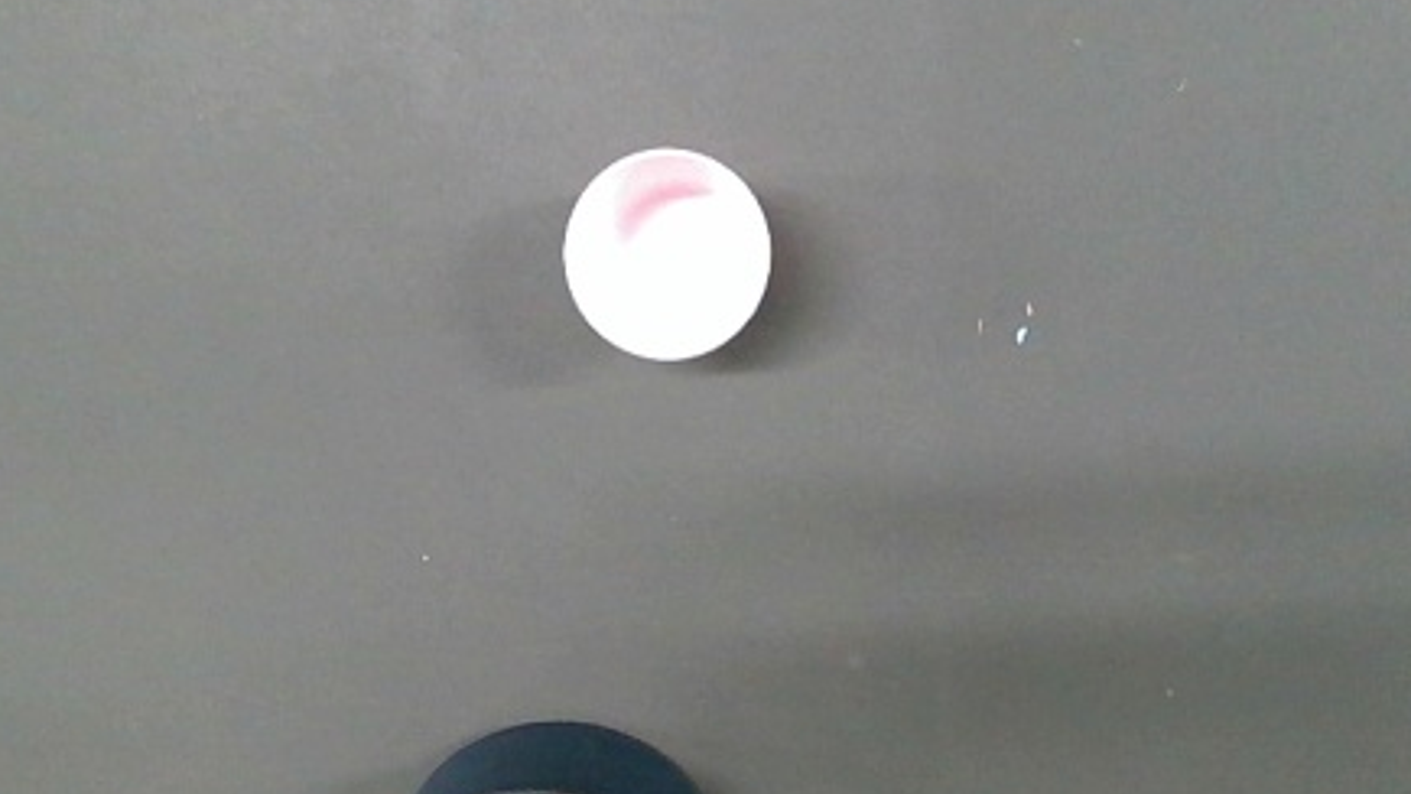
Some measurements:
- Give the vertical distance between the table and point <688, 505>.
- It's 0.0cm up.
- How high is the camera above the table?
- It's 55.2cm up.
